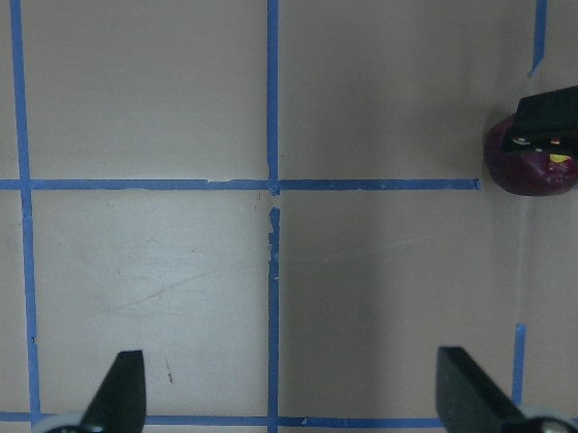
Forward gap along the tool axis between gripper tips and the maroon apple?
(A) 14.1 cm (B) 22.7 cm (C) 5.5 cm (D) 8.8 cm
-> B
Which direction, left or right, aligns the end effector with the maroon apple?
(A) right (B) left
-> A
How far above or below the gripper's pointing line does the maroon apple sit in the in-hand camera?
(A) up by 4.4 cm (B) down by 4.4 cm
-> A
